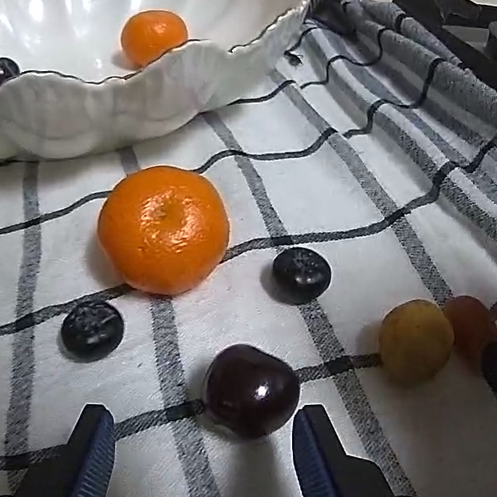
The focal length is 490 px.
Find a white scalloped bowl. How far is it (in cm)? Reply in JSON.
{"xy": [77, 99], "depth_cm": 17.9}
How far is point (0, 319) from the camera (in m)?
0.178
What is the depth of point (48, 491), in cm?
8.3
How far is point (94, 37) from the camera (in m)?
0.344
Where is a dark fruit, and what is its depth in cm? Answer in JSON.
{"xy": [250, 388], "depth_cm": 13.4}
